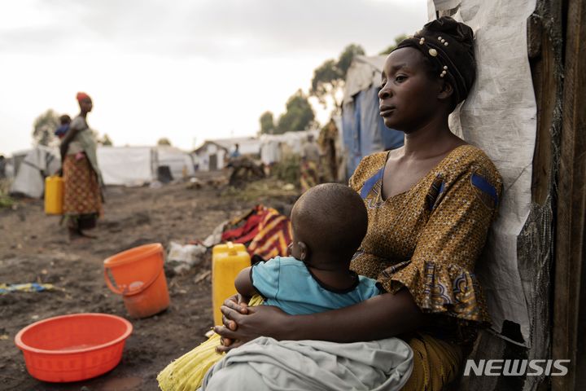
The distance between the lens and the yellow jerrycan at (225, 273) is 2.60 m.
